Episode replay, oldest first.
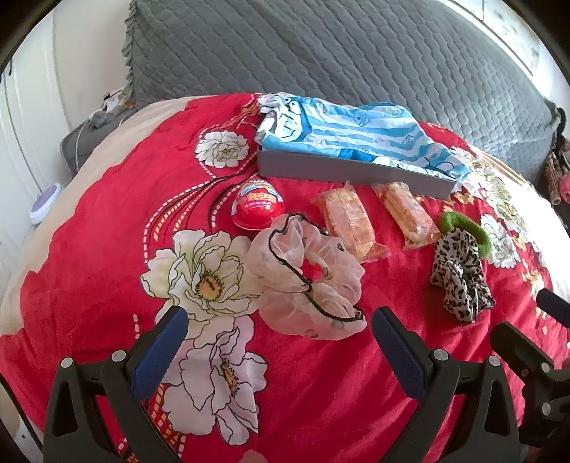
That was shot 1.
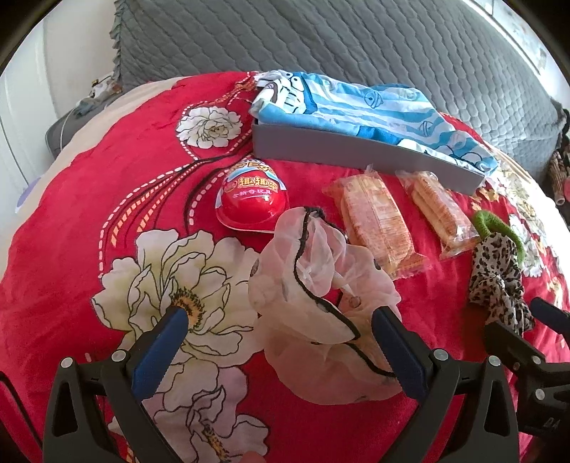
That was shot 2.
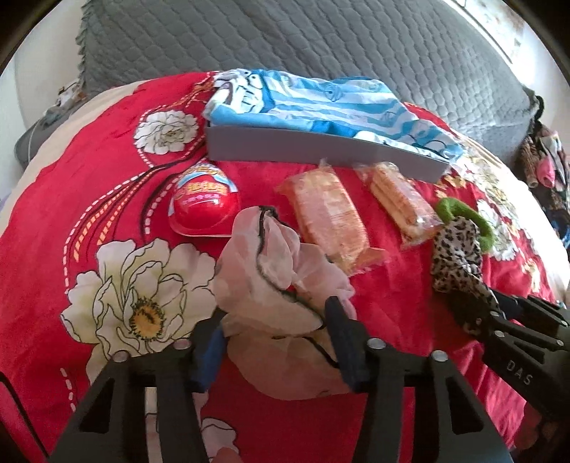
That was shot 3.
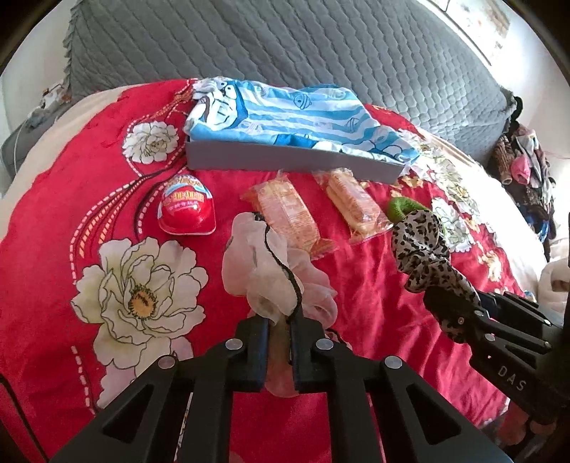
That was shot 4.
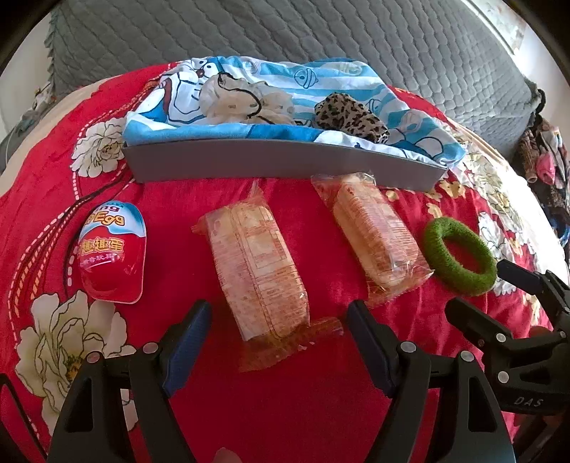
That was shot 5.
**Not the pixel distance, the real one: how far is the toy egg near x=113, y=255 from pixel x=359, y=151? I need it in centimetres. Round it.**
My estimate is 18 centimetres.

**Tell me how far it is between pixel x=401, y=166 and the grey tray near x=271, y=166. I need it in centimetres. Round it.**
~12 centimetres

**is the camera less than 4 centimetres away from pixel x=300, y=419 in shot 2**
No.

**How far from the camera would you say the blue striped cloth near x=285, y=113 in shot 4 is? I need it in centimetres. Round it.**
The blue striped cloth near x=285, y=113 in shot 4 sits about 36 centimetres away.

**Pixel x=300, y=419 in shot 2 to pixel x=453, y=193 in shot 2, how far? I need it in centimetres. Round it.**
The distance is about 28 centimetres.

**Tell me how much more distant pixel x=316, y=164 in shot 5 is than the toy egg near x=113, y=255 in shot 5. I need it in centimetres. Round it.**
7 centimetres, approximately.

